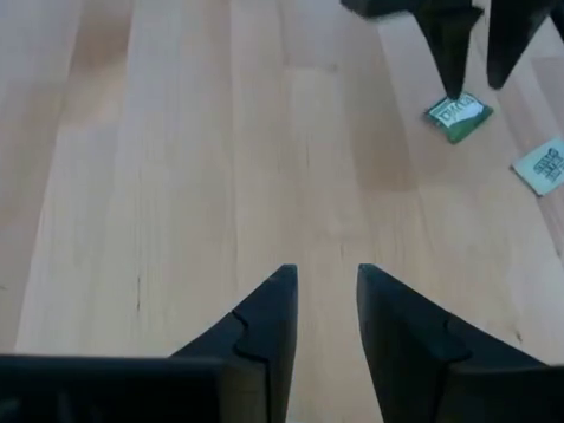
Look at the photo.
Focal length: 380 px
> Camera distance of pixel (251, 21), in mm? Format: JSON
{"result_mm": 367}
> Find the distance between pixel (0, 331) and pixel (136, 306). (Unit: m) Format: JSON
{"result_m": 0.083}
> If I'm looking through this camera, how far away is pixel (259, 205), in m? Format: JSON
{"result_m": 0.284}
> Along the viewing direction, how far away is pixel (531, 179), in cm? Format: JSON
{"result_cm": 30.7}
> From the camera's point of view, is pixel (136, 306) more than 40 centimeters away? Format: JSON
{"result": false}
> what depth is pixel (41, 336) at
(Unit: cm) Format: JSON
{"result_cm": 23.5}
